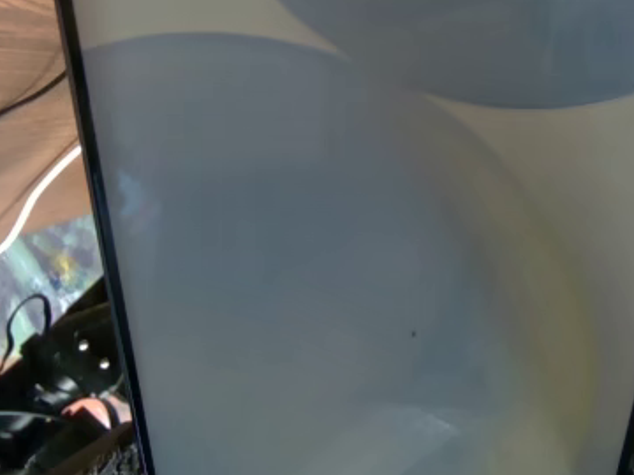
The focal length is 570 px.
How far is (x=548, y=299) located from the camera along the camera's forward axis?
7.4 centimetres

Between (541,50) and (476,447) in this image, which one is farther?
(476,447)

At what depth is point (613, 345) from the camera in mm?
74

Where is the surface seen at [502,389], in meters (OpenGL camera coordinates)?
(0.027, -0.022, -0.080)

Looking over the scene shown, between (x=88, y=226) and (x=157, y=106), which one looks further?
(x=88, y=226)

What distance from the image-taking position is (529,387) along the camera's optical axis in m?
0.08

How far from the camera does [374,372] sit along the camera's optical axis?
8.2 centimetres

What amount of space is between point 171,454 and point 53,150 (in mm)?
627

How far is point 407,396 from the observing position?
0.271 ft

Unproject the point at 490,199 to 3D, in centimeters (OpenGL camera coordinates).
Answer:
(2.2, 0.5, -7.0)

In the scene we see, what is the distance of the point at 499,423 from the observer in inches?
3.22

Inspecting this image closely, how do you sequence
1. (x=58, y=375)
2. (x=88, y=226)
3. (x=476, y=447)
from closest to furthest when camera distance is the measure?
(x=476, y=447) < (x=58, y=375) < (x=88, y=226)

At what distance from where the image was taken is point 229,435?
89 mm

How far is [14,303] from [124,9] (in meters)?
1.26

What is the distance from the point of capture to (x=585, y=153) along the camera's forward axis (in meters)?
0.07

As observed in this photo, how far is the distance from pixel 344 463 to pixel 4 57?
0.44 m

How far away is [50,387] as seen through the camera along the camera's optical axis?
51.7 cm

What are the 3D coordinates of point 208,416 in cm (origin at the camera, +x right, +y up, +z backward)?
(-1.6, -2.7, -8.9)

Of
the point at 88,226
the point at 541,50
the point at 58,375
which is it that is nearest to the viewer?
the point at 541,50

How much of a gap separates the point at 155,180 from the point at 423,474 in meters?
0.06

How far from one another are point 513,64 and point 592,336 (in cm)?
3.9

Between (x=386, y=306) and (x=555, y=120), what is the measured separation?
33 mm

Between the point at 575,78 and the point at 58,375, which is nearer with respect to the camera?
the point at 575,78
